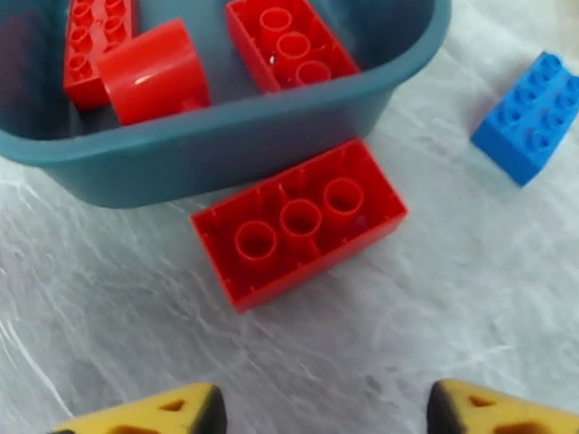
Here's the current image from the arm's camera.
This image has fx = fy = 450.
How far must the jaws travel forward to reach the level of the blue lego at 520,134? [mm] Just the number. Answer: 101
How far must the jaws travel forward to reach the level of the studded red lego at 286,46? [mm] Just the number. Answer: 114
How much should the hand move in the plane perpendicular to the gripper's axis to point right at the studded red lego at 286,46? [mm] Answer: left by 18 / up by 53
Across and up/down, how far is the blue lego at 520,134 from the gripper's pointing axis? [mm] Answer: right by 76 / up by 22
